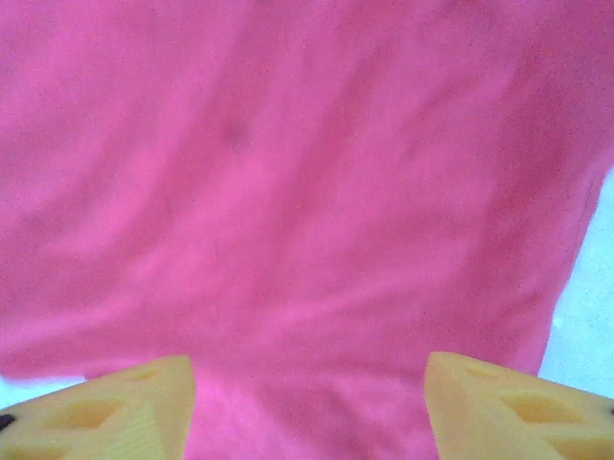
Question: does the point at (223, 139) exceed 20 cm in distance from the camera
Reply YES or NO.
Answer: NO

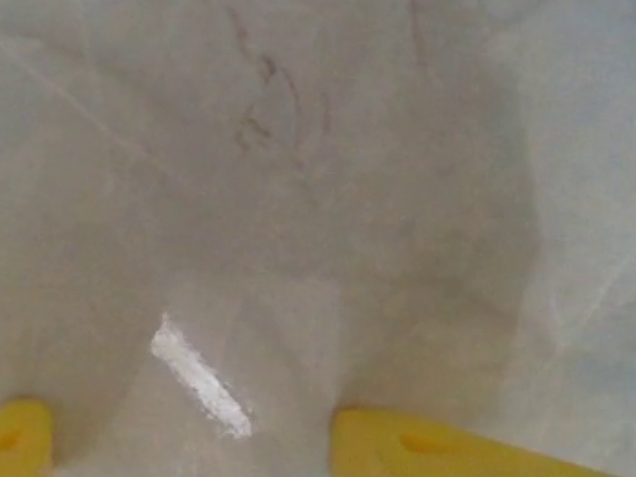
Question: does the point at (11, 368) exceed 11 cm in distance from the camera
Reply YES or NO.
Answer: NO

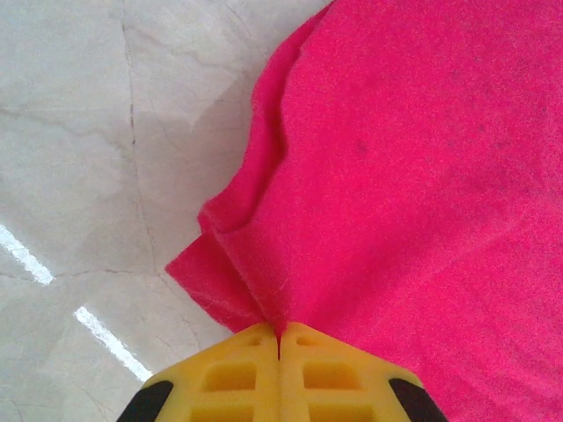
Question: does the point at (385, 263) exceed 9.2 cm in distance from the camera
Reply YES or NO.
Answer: YES

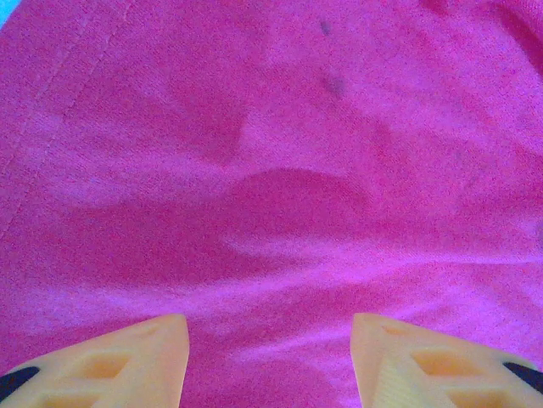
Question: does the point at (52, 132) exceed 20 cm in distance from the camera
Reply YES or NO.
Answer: NO

